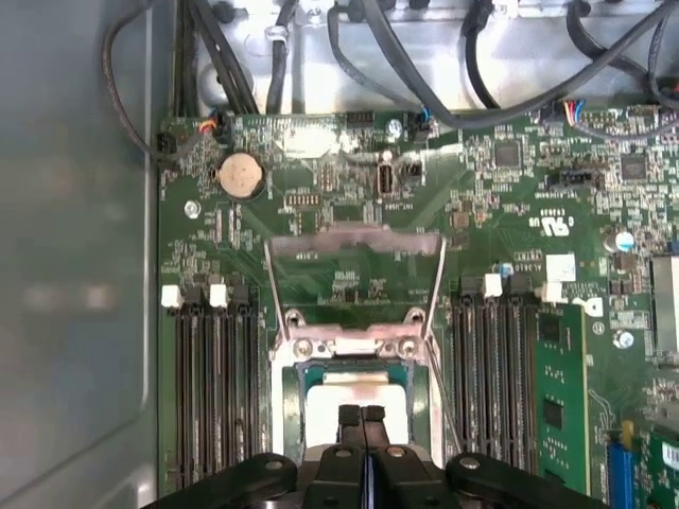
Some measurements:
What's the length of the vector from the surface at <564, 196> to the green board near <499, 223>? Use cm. 3.3 centimeters
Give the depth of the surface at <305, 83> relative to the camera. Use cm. 21.3 centimeters
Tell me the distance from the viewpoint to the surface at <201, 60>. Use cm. 21.5 centimeters
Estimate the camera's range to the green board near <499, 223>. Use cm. 19.2 centimeters
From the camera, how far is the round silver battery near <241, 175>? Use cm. 19.0 centimeters
